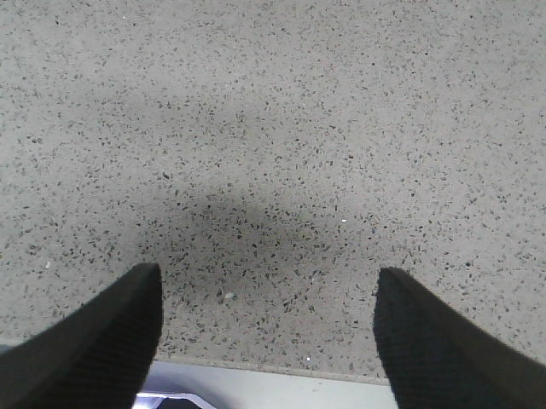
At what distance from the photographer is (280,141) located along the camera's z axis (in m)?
0.273

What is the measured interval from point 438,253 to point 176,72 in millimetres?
206

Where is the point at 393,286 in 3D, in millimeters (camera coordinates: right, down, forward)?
(29, 22, 100)

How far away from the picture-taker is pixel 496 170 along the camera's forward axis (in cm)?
27.5

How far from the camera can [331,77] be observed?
29.3 cm

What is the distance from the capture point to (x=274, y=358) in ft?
0.746

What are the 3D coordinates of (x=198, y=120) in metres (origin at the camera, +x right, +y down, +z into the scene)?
(-0.047, -0.049, 0.276)

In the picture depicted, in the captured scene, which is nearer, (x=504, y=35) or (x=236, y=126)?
(x=236, y=126)

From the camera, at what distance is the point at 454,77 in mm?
298

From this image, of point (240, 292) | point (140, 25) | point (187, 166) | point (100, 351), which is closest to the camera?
point (100, 351)

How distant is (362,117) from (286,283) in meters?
0.123

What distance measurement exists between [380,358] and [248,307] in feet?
0.453

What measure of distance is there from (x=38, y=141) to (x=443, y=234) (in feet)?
0.842

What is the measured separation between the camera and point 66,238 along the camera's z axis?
0.245 metres

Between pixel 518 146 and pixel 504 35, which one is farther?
pixel 504 35

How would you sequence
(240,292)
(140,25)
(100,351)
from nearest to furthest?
(100,351) < (240,292) < (140,25)

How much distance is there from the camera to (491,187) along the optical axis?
271 mm

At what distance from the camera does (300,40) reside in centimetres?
30.2

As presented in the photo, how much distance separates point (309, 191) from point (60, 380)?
0.209 m

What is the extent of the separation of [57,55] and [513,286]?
1.066 feet

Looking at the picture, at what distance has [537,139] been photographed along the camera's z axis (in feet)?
0.935

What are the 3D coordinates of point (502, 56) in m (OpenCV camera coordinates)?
(0.168, -0.100, 0.307)
